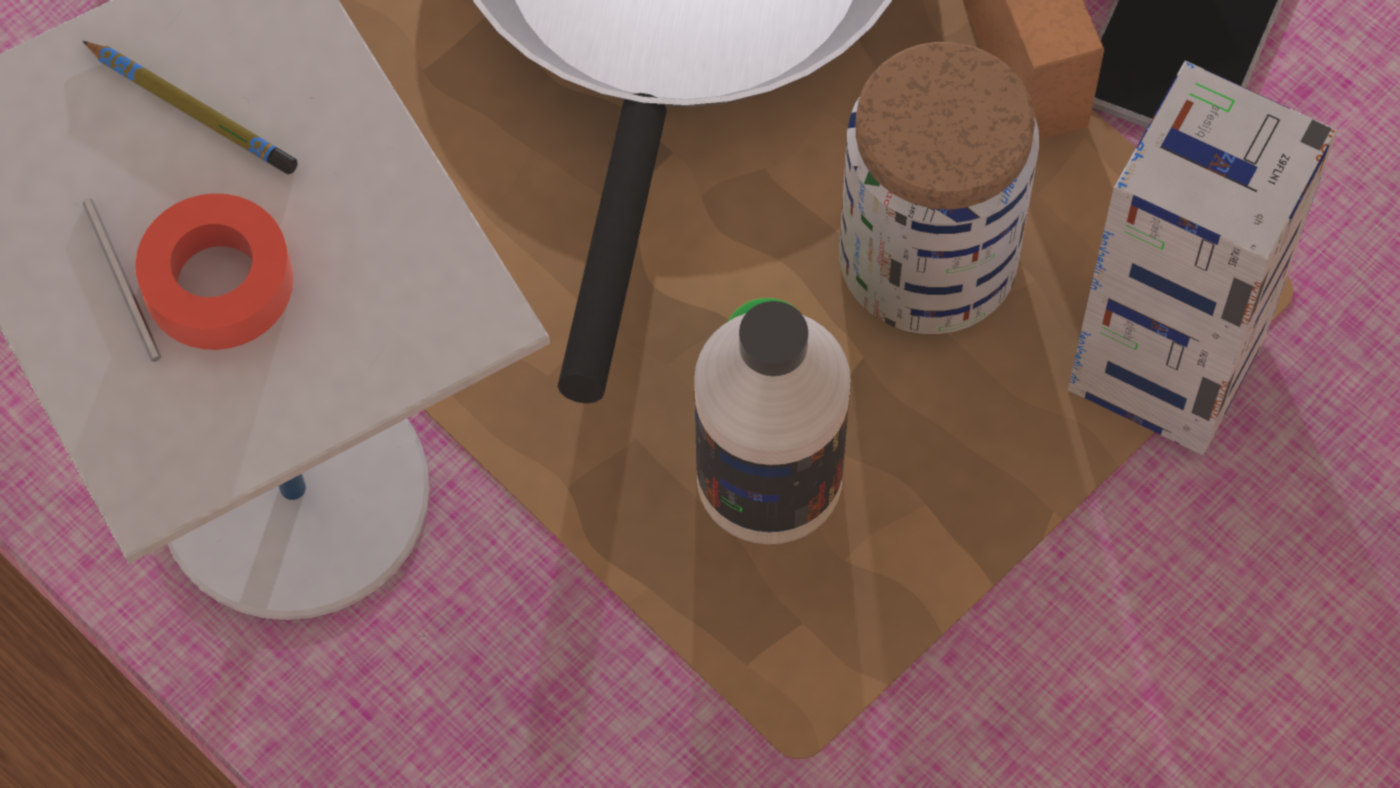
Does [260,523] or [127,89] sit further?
[260,523]

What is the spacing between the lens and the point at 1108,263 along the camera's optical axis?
142.4 centimetres

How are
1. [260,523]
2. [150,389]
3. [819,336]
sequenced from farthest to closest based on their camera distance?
[260,523] → [819,336] → [150,389]

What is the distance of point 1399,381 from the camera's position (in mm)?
1555

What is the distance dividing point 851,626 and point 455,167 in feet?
1.018

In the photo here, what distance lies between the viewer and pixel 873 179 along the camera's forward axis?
4.788 ft

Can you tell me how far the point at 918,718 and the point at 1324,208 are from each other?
13.24 inches

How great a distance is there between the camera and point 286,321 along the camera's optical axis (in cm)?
126.3

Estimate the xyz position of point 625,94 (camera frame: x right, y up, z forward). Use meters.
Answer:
(-0.036, 0.146, 1.570)

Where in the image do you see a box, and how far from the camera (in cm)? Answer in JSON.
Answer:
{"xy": [1196, 255], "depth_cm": 137.8}

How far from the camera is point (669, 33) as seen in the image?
5.355ft

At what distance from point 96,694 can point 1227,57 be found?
1123mm

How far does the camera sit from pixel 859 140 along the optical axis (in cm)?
145.3

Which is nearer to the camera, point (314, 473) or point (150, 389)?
point (150, 389)

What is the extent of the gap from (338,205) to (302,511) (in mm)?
275

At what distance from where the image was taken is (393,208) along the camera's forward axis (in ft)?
4.210

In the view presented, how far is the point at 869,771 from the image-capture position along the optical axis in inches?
58.06

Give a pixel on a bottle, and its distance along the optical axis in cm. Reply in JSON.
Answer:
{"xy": [771, 424], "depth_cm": 141.3}

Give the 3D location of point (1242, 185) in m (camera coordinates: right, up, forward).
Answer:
(0.229, 0.088, 1.365)
